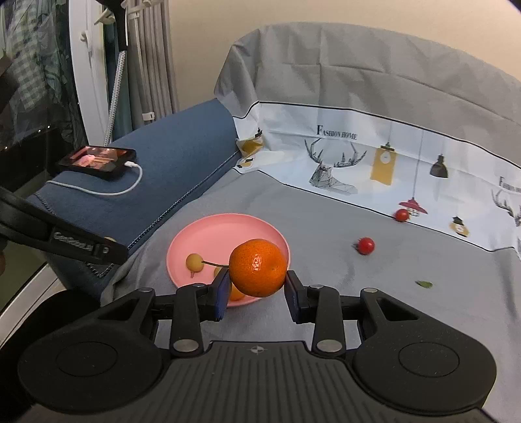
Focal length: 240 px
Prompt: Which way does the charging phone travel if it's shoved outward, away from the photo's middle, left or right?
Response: Left.

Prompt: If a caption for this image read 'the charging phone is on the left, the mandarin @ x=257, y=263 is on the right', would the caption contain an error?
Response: No.

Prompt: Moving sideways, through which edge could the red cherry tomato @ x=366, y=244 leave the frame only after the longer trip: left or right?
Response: Left.

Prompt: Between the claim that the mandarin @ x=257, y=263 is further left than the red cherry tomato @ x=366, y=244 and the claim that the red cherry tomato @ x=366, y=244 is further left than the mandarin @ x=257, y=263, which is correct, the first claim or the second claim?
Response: The first claim.

